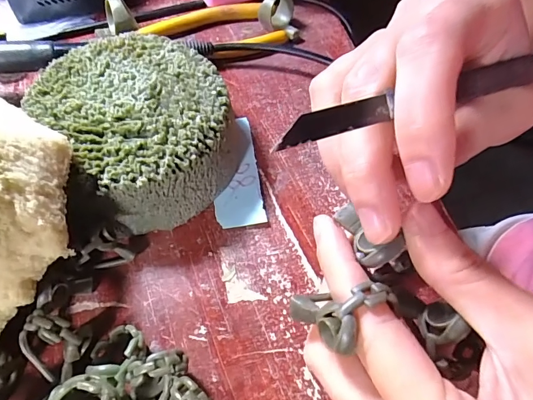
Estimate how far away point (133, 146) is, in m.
0.189
